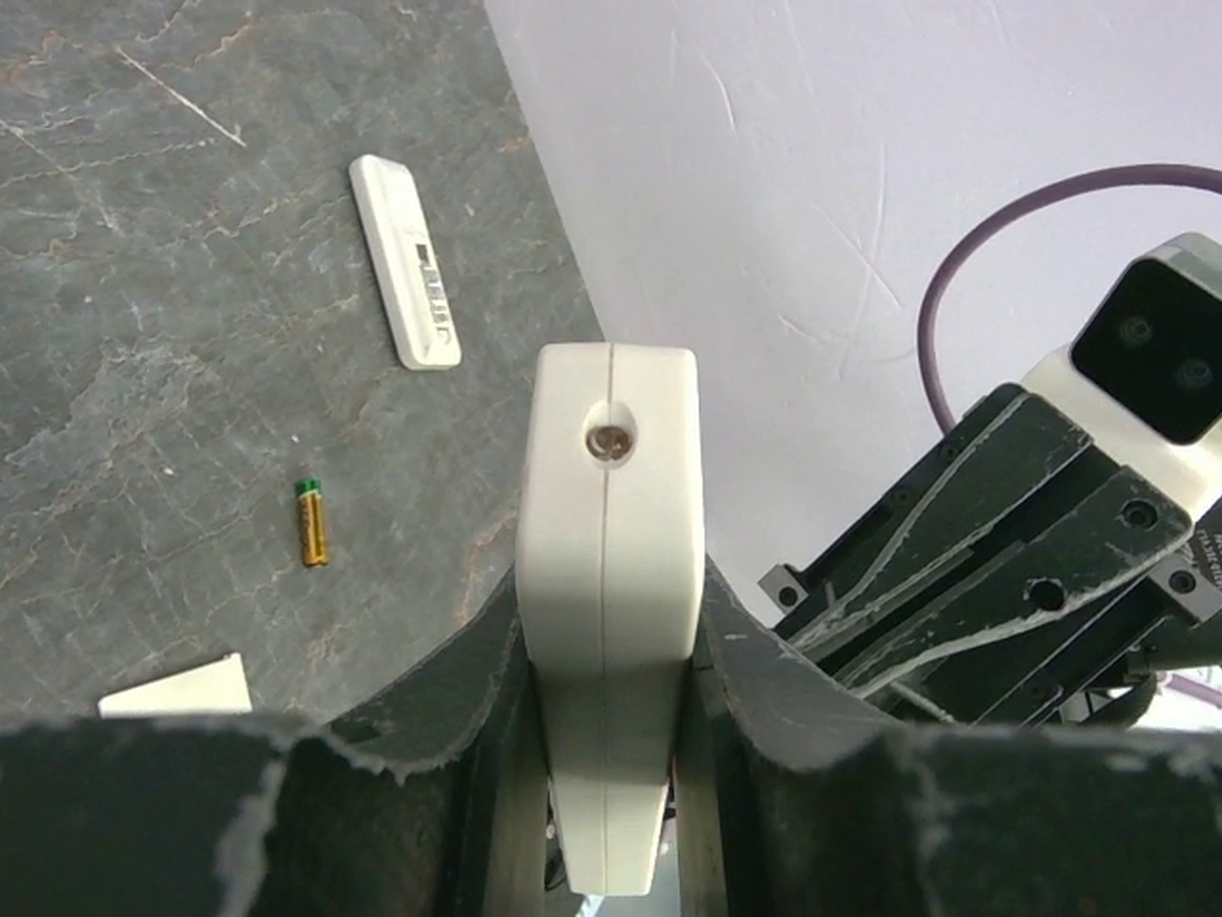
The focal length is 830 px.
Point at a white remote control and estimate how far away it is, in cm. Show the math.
Location: (380, 180)
Edges: (376, 158), (434, 370)
Size in the image = √((434 - 376)² + (370 - 158)²) = 220 px
Physical size ≈ 13.3 cm
Depth = focal length · physical size / size in the image = 830 · 13.3 / 220 = 50.2 cm
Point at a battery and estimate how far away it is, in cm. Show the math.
Location: (308, 491)
Edges: (307, 479), (316, 563)
Size in the image = √((316 - 307)² + (563 - 479)²) = 84 px
Physical size ≈ 4.1 cm
Depth = focal length · physical size / size in the image = 830 · 4.1 / 84 = 40.5 cm
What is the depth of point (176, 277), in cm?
37.2
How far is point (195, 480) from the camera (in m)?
0.357
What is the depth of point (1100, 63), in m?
0.599
